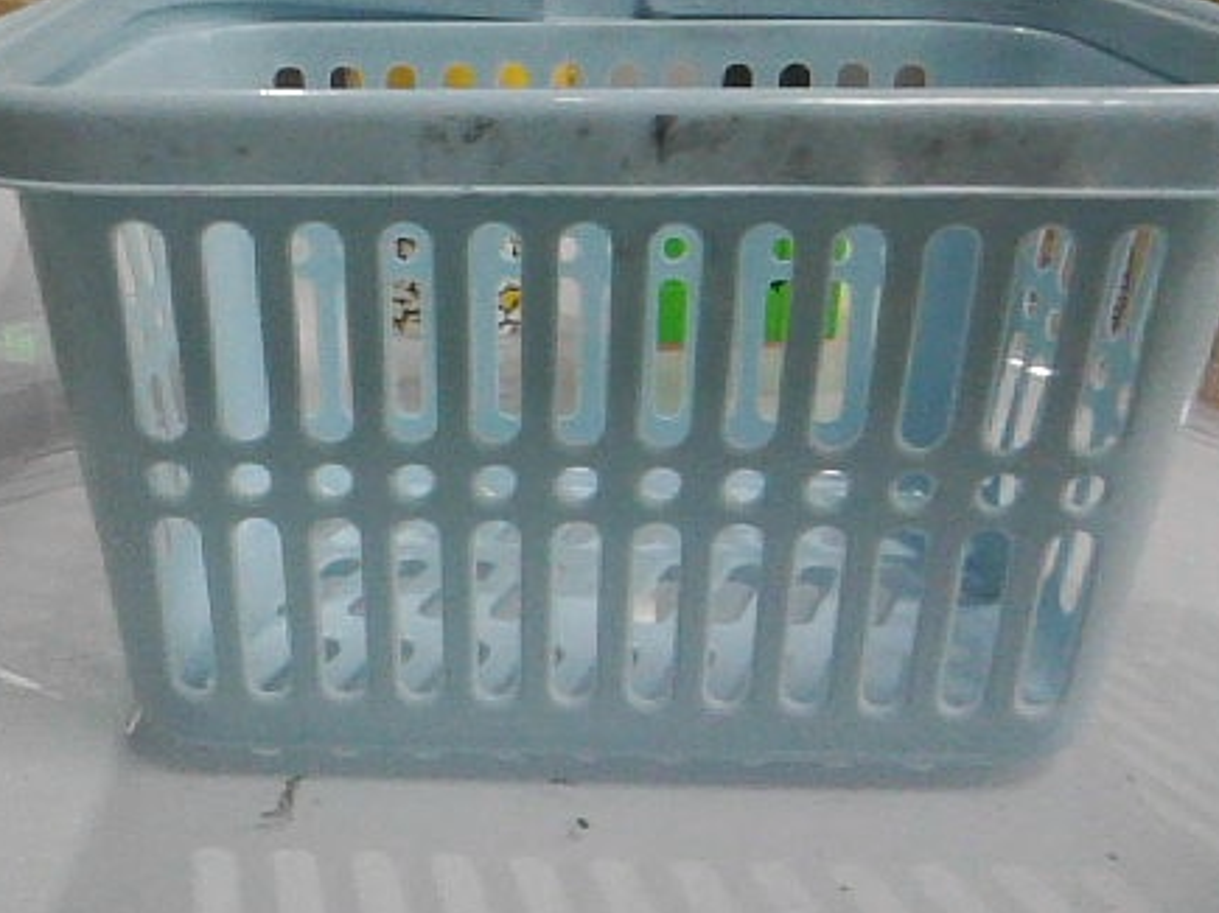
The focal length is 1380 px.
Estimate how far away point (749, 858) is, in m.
0.336
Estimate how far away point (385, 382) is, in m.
0.308
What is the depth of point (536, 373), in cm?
30.6
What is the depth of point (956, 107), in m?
0.258
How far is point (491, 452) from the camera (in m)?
0.315
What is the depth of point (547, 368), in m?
0.305
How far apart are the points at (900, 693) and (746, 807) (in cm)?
4.9
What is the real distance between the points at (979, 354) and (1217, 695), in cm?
16.6
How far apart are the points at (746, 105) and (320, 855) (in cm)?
20.4
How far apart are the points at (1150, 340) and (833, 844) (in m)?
0.141
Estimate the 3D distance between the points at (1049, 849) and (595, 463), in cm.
14.8
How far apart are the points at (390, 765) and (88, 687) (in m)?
0.096
